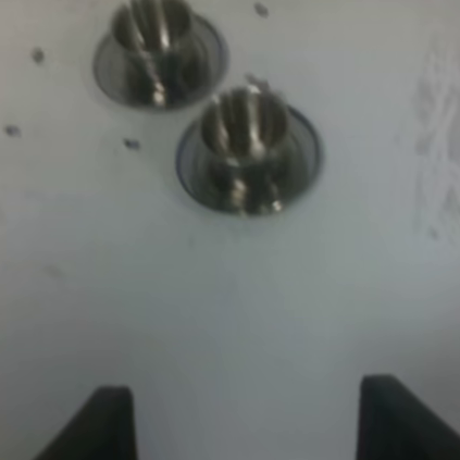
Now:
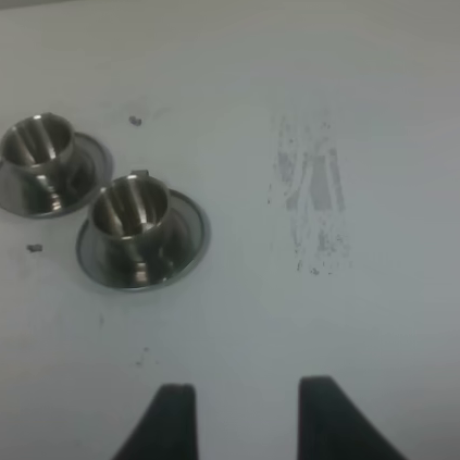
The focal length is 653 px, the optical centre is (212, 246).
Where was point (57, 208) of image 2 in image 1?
[160, 101]
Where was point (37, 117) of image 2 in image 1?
out of view
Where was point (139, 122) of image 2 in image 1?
[265, 12]
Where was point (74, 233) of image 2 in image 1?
[176, 136]
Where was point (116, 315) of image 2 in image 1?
[208, 239]
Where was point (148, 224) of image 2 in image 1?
[258, 143]
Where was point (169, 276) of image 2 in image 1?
[270, 205]
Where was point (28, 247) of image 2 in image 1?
[125, 141]
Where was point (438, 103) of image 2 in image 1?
out of view
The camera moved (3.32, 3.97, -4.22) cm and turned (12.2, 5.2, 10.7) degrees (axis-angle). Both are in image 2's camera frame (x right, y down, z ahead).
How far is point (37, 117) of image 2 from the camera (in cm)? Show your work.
Match in image 1: out of view, so can't triangulate
Depth by eye ≈ 51.9 cm
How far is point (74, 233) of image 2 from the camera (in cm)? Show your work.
Match in image 1: (176, 136)
Lens distortion: small
Corrected for the turn = (176, 136) rotated by (-12.2, -5.2, -10.7) degrees = (110, 289)
Disparity in y = 289 − 233 = 56 px
Pixels from centre = 289 − 246 = 43 px
Depth = (focal length × move down − pixels from centre × move ahead) / disparity = (653 × 3.97 − 43 × (-4.22)) / 56 = (2592.41 − (-181.46)) / 56 = 2773.87 / 56 = 49.5 cm
